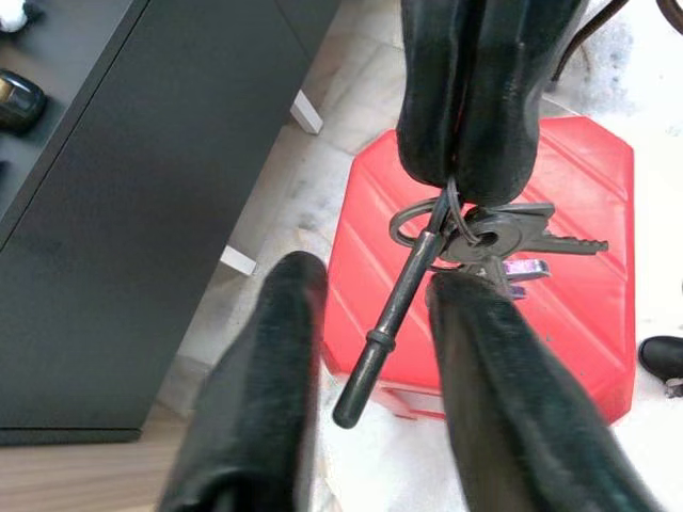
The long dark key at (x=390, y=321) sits 10cm from the camera.
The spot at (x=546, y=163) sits 39cm from the camera.
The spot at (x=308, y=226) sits 101cm from the camera.
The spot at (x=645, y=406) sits 63cm from the camera.
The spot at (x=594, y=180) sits 37cm from the camera.
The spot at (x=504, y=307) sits 8cm from the camera.
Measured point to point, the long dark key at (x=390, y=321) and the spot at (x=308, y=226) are 92cm apart.
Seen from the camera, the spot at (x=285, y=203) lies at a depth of 107cm.
